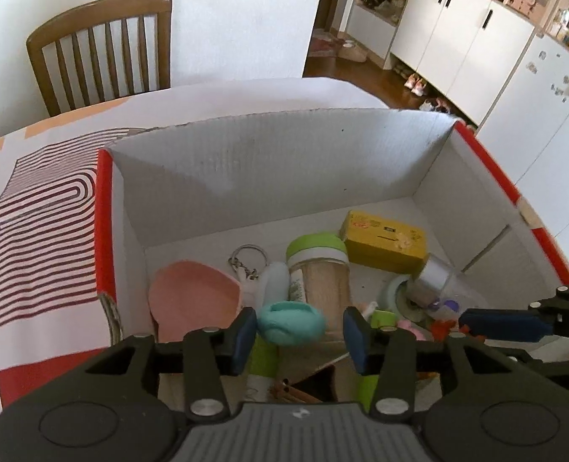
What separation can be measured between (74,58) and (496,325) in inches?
44.34

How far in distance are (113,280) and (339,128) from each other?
0.177 metres

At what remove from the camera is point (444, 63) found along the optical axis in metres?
1.718

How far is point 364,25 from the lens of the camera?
226.5cm

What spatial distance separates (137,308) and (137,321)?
11 millimetres

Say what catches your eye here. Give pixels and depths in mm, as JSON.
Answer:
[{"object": "white cardboard box", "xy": [287, 178], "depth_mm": 241}, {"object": "green-lidded jar", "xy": [322, 270], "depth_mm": 210}, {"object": "pink scoop", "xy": [194, 296], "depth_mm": 200}, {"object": "yellow packet", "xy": [383, 243], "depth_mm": 242}]

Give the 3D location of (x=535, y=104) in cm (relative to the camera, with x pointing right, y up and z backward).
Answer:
(137.3, 71.9, -122.8)

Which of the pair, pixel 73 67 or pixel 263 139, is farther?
pixel 73 67

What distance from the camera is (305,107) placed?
0.386 metres

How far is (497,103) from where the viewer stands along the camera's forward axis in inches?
57.72

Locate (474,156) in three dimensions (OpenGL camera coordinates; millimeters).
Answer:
(161, 65, -227)

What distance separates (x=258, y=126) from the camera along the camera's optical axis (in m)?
0.194

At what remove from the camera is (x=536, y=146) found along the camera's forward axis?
1.307m

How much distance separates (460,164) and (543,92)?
5.528 ft

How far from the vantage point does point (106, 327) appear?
0.656 ft

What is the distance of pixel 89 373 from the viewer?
0.066 meters

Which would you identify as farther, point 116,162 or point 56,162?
point 56,162

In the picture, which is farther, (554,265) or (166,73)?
(166,73)
